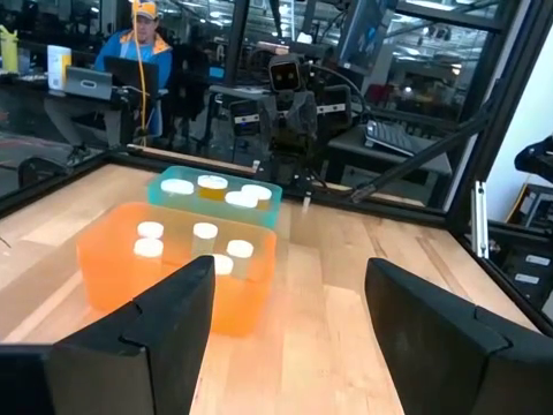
Q: Is the spot at x=381, y=283 nearer to the point the photo was taken from than the spot at x=17, y=113?
A: Yes
Q: Depth-wise, the spot at x=53, y=39 or the spot at x=158, y=53: which comes first? Tell me briefly.
A: The closer one is the spot at x=158, y=53.
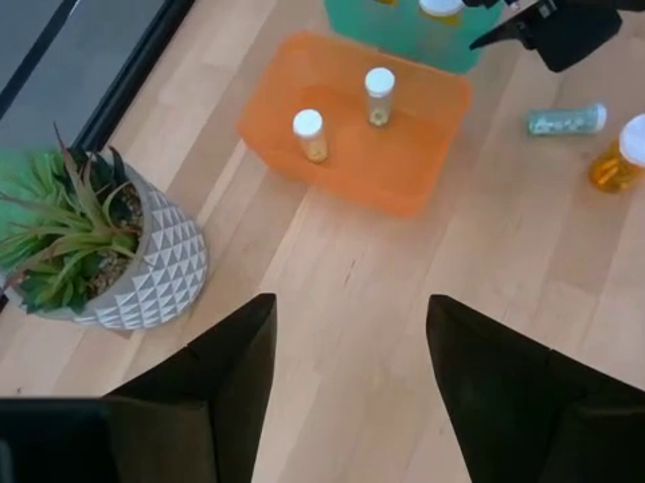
Q: Is the spot at x=172, y=40 nearer to the point the photo was taken from than the spot at x=75, y=74?
A: Yes
Q: Depth-wise, the spot at x=14, y=65 or the spot at x=538, y=205: which comes first? Tell me briefly.
A: The closer one is the spot at x=538, y=205.
